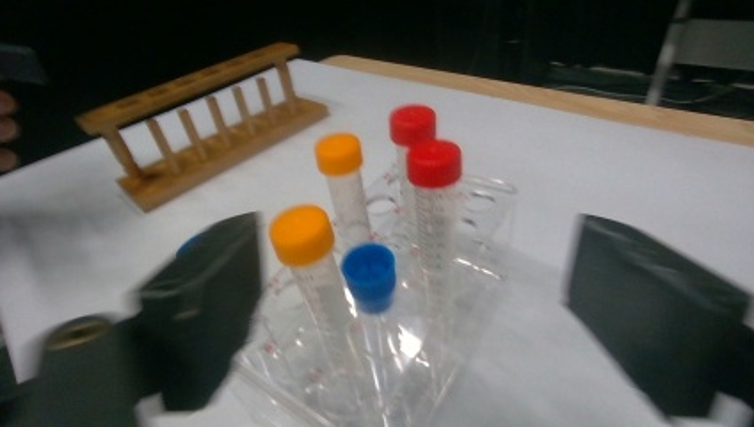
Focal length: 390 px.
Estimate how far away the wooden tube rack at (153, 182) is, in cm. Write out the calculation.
Real size ≈ 20.6 cm
Opposite edges: (118, 161), (290, 77)
Size in the image = √((290 − 118)² + (161 − 77)²) = 191 px
Distance from the camera = focal length × real size / size in the image = 390 × 20.6 / 191 = 42.1 cm
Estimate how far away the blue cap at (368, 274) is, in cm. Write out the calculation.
Real size ≈ 2.1 cm
Opposite edges: (366, 244), (372, 312)
Size in the image = √((372 − 366)² + (312 − 244)²) = 68 px
Distance from the camera = focal length × real size / size in the image = 390 × 2.1 / 68 = 12.0 cm
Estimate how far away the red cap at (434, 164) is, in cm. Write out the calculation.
Real size ≈ 1.9 cm
Opposite edges: (408, 164), (461, 164)
Size in the image = 461 − 408 = 53 px
Distance from the camera = focal length × real size / size in the image = 390 × 1.9 / 53 = 14.0 cm
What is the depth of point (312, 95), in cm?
56.2
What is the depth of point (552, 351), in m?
0.209
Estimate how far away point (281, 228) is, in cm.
12.8
